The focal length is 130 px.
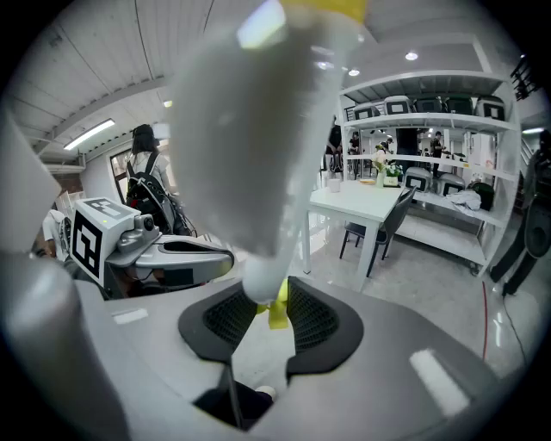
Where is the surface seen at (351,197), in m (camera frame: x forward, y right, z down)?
(0.774, 0.491, -0.127)

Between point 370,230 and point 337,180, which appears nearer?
point 370,230

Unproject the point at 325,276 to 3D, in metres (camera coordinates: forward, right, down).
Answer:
(1.148, 0.478, 0.582)

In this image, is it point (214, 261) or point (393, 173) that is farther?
point (393, 173)

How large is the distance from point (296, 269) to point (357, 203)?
0.924m

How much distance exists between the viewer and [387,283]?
884 mm

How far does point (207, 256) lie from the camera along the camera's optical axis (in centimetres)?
12.9

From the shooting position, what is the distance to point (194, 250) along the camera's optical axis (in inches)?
5.87

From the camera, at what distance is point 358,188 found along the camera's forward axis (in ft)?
3.151

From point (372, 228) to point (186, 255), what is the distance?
2.299 feet

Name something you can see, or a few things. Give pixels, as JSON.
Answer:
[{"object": "brush", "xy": [257, 171]}]

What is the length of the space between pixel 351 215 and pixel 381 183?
22.37 inches

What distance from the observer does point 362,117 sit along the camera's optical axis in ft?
3.894

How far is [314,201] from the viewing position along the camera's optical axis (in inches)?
32.25

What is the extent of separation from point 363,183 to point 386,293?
100.8cm

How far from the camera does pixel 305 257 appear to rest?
114.6cm

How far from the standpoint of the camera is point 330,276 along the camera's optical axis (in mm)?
1138

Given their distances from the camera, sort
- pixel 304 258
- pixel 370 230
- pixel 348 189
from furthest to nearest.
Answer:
pixel 304 258 > pixel 348 189 > pixel 370 230
